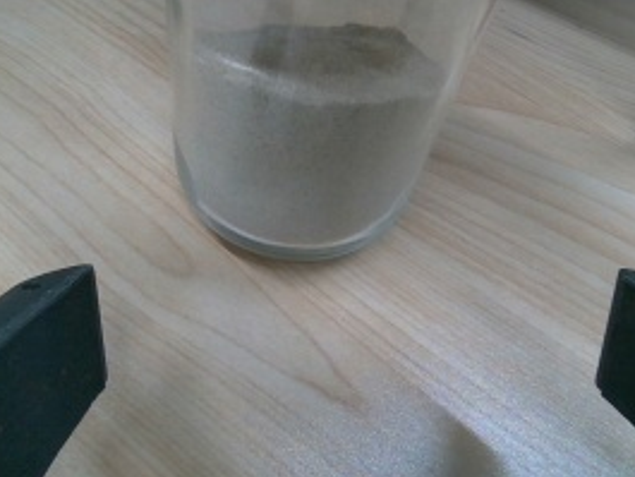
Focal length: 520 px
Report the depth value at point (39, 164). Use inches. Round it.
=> Estimated at 6 in.
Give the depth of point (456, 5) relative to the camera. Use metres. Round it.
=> Around 0.10 m.
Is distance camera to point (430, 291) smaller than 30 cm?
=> yes
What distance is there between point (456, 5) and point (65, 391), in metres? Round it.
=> About 0.10 m.
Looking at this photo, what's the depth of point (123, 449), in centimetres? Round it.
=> About 12 cm from the camera.
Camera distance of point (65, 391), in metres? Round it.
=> 0.08 m from the camera.
